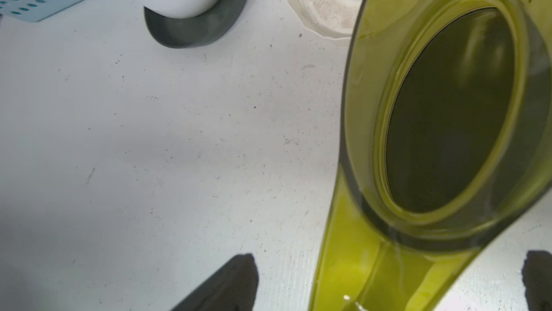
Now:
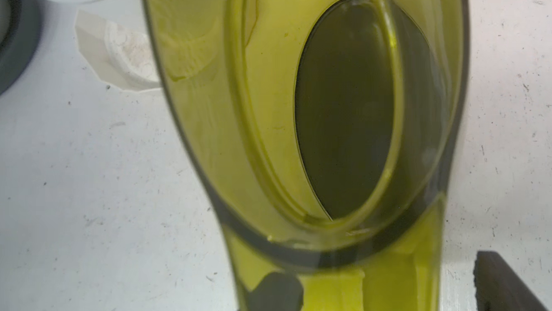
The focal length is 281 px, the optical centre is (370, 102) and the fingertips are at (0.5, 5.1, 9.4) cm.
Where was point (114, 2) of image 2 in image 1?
out of view
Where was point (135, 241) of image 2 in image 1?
[323, 162]
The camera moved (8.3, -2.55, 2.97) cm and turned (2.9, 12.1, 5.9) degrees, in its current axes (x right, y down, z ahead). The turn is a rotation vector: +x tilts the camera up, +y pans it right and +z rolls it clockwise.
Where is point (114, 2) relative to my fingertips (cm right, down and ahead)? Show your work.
Same point in image 1: out of view, so can't triangulate
Depth ≈ 15.8 cm
Right of the camera ≈ -14.5 cm
Down from the camera ≈ -5.3 cm
Offset = (right, down, depth) − fingertips = (-14.5, -5.3, 15.8) − (0.5, 5.1, 9.4) = (-15.0, -10.4, 6.4) cm
Between the fingers? no
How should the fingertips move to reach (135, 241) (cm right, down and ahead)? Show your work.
Same point in image 1: (323, 162)
Lens distortion: small
Without the rotation = (323, 162) rotated by (-2.9, -12.1, -5.9) degrees = (266, 189)
Disparity in x = 266 − 135 = 131 px
Pixels from centre = 266 − 370 = -104 px
Depth = (focal length × move right − pixels from centre × move ahead) ÷ disparity = (281 × 8.3 − (-104) × 2.97) ÷ 131 = (2332.3 − (-308.88)) ÷ 131 = 2641.18 ÷ 131 = 20.2 cm
Right of the camera ≈ -17.1 cm
Down from the camera ≈ 9.4 cm
Offset = (right, down, depth) − fingertips = (-17.1, 9.4, 20.2) − (0.5, 5.1, 9.4) = (-17.6, 4.3, 10.8) cm
Between the fingers? no
